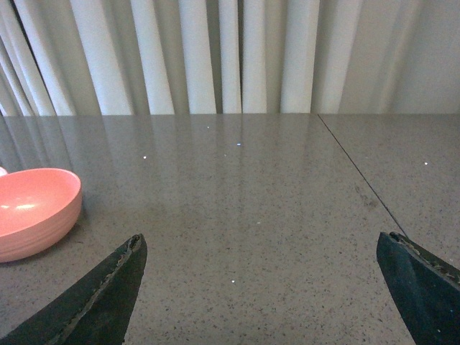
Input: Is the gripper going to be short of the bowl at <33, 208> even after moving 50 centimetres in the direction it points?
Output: No.
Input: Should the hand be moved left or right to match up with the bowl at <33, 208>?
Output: left
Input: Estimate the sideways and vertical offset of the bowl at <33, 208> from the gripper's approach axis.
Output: Left: 26.4 centimetres and down: 15.2 centimetres.
